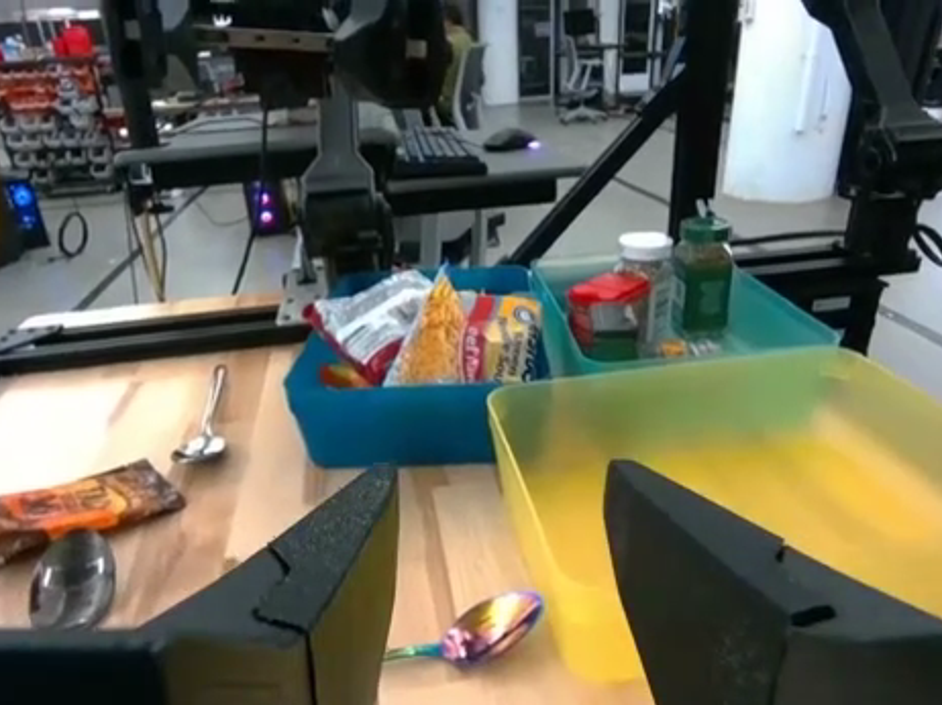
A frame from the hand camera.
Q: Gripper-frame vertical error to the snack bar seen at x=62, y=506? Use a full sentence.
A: The up/down offset of the snack bar seen at x=62, y=506 from the tool axis, in the gripper's own frame, is 17.1 cm down.
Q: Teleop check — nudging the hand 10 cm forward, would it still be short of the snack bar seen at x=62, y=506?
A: Yes.
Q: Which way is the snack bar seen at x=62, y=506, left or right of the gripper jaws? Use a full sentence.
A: With respect to the fingers, the snack bar seen at x=62, y=506 is located on the left.
